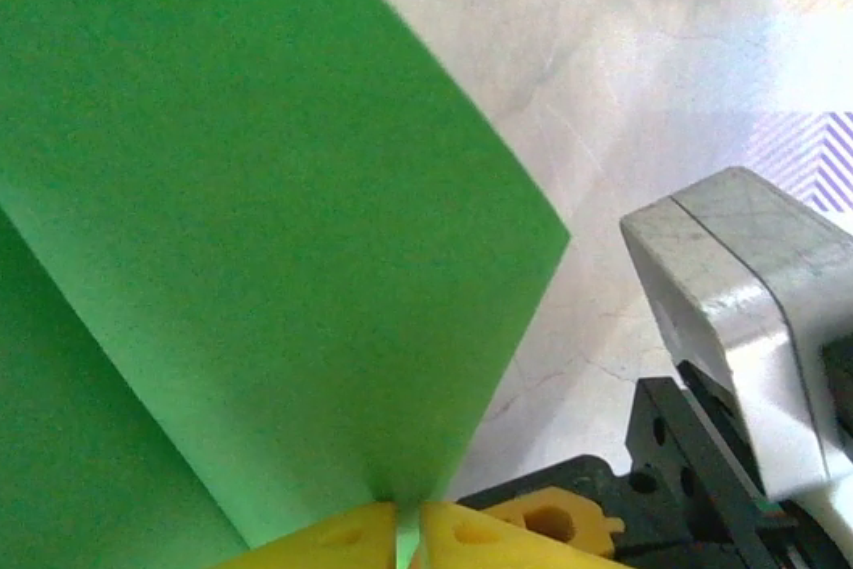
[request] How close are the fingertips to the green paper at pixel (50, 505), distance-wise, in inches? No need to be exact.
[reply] approx. 2 inches
